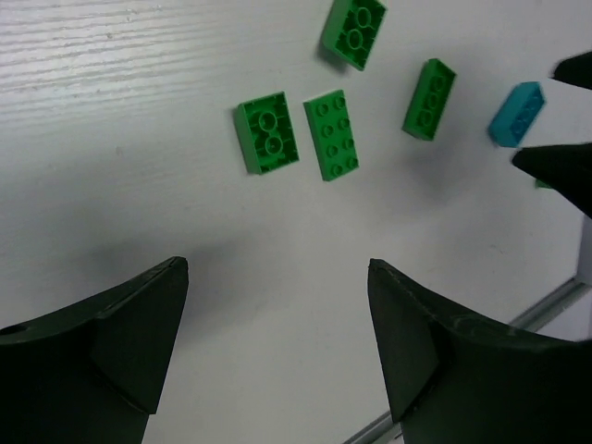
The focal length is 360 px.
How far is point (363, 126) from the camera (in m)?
0.302
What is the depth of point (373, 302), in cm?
13.7
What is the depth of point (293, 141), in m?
0.248
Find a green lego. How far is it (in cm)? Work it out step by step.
Position in the image: (327, 116)
Endpoints: (323, 96), (342, 175)
Size in the image = sqrt((342 - 323)^2 + (175 - 96)^2) = 81 px
Actual size: about 6.1 cm
Distance = focal length * actual size / size in the image = 360 * 6.1 / 81 = 27.1 cm
